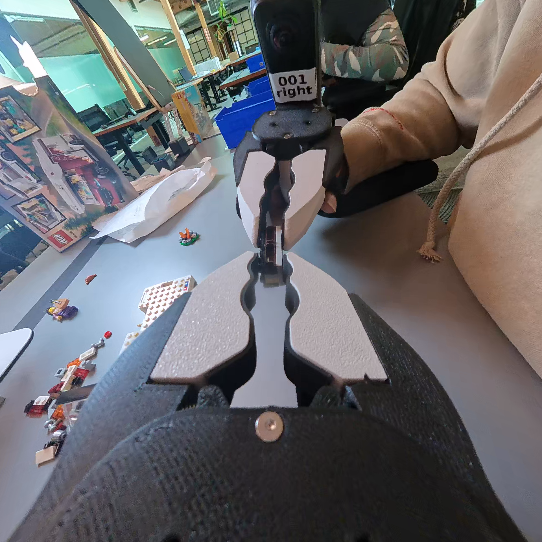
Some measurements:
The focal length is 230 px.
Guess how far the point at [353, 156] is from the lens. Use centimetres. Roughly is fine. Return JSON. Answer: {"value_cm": 28}
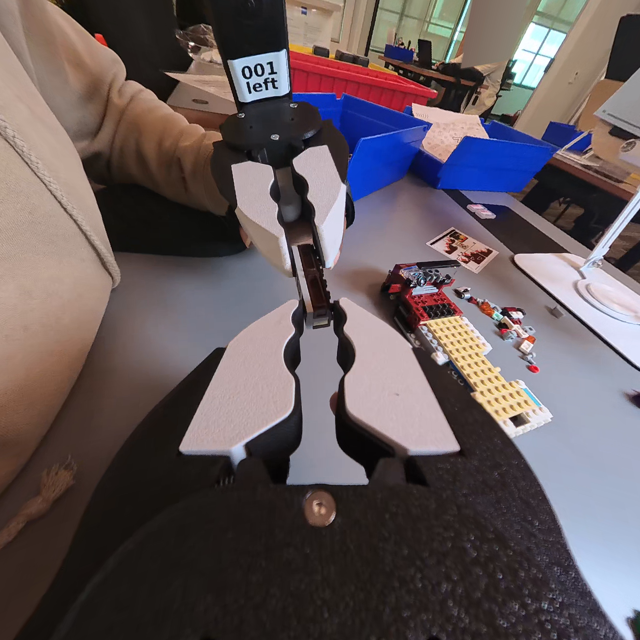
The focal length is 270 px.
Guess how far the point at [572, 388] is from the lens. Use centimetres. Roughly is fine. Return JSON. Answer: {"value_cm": 26}
